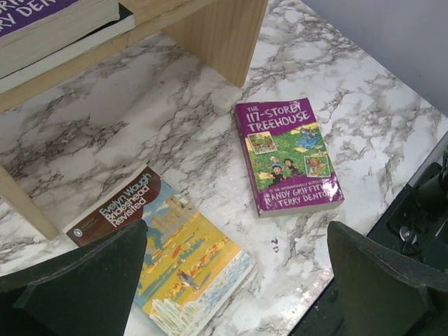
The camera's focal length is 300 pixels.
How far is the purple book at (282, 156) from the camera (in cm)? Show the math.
Real size ≈ 13.4 cm
Endpoints: (246, 165), (325, 146)
Size in pixels = √((325 - 246)² + (165 - 146)²) = 81 px
Distance from the camera = focal length × real size / size in pixels = 300 × 13.4 / 81 = 49.6 cm
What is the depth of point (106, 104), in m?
0.47
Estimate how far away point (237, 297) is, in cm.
38.5
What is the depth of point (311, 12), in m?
0.74
